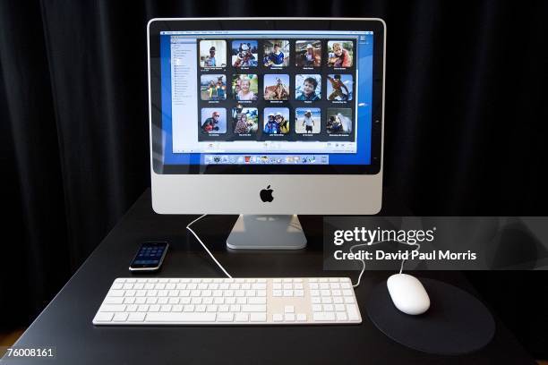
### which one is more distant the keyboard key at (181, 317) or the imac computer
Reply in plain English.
Comparing how far the keyboard key at (181, 317) and the imac computer are from the camera, the farther is the imac computer.

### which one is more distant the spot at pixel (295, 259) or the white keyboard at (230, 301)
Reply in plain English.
Comparing how far the spot at pixel (295, 259) and the white keyboard at (230, 301) are from the camera, the farther is the spot at pixel (295, 259).

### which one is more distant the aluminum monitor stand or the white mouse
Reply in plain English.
Comparing how far the aluminum monitor stand and the white mouse are from the camera, the farther is the aluminum monitor stand.

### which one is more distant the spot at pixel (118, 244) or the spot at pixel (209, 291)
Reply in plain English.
Comparing how far the spot at pixel (118, 244) and the spot at pixel (209, 291) are from the camera, the farther is the spot at pixel (118, 244).

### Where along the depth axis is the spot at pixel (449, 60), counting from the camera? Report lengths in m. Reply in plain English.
From where the picture was taken, the spot at pixel (449, 60) is about 1.83 m away.

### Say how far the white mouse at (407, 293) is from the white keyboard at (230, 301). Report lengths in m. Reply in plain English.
The vector from the white mouse at (407, 293) to the white keyboard at (230, 301) has a length of 0.30 m.

